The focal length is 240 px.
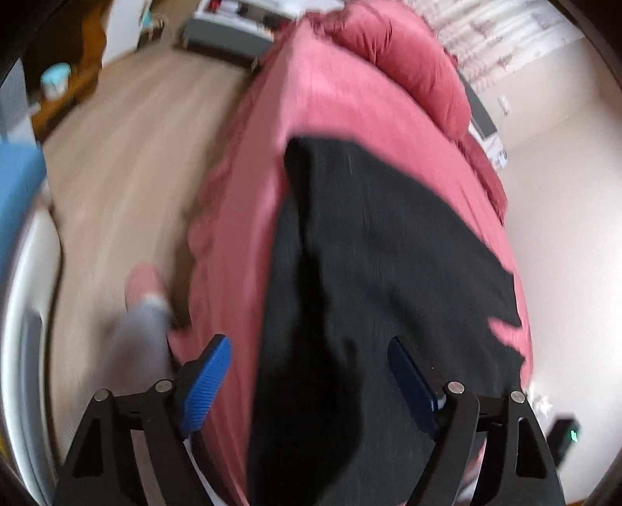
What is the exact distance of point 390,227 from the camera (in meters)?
0.196

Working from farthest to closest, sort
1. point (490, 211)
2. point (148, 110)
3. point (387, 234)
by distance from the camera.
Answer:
point (490, 211) > point (148, 110) > point (387, 234)

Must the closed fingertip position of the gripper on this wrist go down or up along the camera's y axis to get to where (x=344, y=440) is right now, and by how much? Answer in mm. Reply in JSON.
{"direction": "down", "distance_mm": 67}

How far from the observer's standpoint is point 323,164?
0.181 metres

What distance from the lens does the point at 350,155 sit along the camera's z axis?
20.0 cm

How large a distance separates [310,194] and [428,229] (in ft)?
0.480

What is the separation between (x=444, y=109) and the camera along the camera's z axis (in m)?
0.736

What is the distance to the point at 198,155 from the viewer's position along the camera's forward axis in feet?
2.154

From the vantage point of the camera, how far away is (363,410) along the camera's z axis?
0.127 meters

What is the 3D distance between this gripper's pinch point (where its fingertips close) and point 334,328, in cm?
2.2

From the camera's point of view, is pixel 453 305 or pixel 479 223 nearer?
pixel 453 305

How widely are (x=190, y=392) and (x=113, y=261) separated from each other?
22.57 inches

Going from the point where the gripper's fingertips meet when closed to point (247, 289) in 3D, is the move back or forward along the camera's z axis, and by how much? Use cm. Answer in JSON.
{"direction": "forward", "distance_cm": 4.4}

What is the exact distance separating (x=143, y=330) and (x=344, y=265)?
337 mm

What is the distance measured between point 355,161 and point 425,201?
0.367 feet

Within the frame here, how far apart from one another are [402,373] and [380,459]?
8.1cm

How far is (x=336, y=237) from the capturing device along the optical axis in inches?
6.72

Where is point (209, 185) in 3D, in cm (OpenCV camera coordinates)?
(-19.2, -16.3, 41.9)

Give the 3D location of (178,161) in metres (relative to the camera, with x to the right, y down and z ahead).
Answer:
(-0.404, -0.338, 0.613)

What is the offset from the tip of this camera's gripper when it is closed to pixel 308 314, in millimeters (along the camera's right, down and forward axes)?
(1, -6, 19)

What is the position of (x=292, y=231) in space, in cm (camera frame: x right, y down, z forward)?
(-1.1, -2.7, 17.1)

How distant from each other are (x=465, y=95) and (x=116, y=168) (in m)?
1.480

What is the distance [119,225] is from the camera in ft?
1.528

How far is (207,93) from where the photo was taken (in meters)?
0.761

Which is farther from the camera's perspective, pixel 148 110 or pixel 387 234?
pixel 148 110

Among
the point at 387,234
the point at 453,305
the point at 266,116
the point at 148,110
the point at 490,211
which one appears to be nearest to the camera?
the point at 387,234

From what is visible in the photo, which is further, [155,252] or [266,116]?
[155,252]
